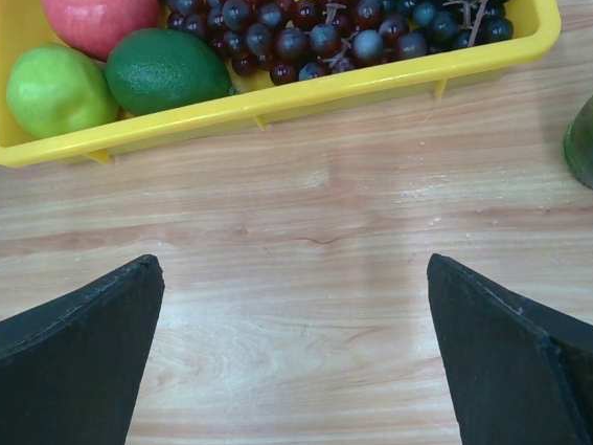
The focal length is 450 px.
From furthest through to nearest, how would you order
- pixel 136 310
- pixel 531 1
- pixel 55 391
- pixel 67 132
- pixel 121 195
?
1. pixel 121 195
2. pixel 67 132
3. pixel 531 1
4. pixel 136 310
5. pixel 55 391

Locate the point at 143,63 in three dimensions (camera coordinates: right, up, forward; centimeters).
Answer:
(-9.8, 10.2, 28.4)

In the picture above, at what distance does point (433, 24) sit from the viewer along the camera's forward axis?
0.918ft

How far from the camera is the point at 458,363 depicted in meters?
0.12

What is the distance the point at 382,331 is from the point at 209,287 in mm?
125

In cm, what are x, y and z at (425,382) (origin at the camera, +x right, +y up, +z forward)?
(8.3, -10.4, 29.2)

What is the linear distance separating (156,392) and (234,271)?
0.336ft

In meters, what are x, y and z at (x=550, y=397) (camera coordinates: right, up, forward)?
(0.044, -0.030, 0.077)

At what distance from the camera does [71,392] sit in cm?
9.1

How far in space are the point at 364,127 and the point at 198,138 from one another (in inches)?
4.95

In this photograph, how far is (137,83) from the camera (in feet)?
0.94

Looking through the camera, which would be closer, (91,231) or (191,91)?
(191,91)

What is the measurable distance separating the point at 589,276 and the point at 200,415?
0.27 meters

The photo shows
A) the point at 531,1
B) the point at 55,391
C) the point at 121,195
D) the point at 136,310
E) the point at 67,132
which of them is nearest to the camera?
the point at 55,391

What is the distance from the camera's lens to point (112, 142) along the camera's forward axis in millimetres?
289

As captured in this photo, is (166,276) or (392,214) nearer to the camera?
(392,214)

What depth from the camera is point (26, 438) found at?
0.08 metres

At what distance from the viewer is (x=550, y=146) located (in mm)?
298

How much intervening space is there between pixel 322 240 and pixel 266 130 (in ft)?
0.30

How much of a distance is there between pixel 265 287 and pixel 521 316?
239 millimetres

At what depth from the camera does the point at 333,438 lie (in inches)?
11.72

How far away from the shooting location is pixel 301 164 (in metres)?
0.33

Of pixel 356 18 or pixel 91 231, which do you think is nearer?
pixel 356 18
